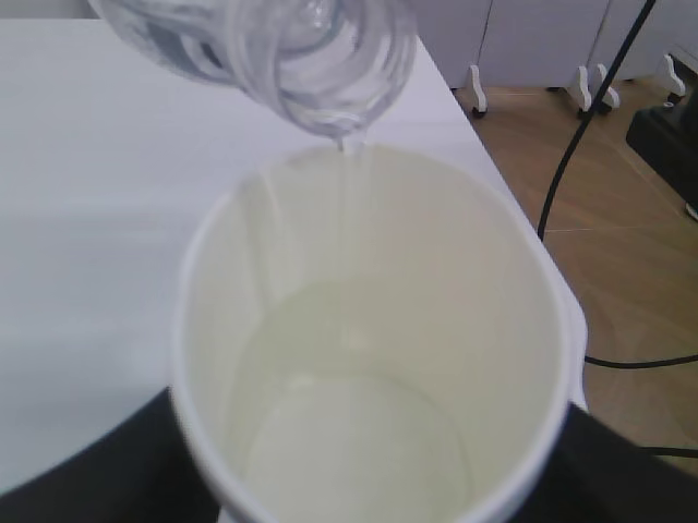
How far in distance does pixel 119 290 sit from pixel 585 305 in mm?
1105

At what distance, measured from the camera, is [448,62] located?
1.65m

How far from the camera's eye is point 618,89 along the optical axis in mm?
1937

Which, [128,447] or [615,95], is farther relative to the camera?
[615,95]

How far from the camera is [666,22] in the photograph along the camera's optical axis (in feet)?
5.89

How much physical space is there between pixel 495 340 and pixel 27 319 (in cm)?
21.4

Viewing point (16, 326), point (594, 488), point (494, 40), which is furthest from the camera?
point (494, 40)

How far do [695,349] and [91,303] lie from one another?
119.7 cm

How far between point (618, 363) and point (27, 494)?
3.782 ft

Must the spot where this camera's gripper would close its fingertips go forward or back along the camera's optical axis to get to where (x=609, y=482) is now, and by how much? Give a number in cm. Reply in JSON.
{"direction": "back", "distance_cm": 5.2}

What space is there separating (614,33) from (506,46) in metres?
0.35

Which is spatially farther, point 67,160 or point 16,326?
point 67,160

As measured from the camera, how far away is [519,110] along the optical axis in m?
1.75

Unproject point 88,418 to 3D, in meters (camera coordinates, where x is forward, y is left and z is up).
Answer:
(0.208, 0.100, -0.067)

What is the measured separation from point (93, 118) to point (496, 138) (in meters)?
1.41

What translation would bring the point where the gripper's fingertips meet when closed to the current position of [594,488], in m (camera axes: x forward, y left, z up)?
(-0.054, -0.028, 0.001)

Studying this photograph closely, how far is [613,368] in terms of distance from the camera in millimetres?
1050

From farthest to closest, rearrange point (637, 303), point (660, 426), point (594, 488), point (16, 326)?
point (637, 303)
point (660, 426)
point (16, 326)
point (594, 488)

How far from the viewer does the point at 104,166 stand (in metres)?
0.32

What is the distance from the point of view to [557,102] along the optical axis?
5.920ft

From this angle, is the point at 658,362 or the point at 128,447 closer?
the point at 128,447

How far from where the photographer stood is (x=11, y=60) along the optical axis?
0.41 m

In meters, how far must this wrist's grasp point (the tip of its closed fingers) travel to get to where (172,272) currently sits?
0.17

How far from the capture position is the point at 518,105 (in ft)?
5.82

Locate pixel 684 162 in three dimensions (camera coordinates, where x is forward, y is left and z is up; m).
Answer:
(0.318, -0.197, 0.048)

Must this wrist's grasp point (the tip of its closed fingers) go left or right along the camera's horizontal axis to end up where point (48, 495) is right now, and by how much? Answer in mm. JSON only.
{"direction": "left", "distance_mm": 39}

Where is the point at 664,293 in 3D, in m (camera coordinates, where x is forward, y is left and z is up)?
(1.206, -0.703, -0.111)
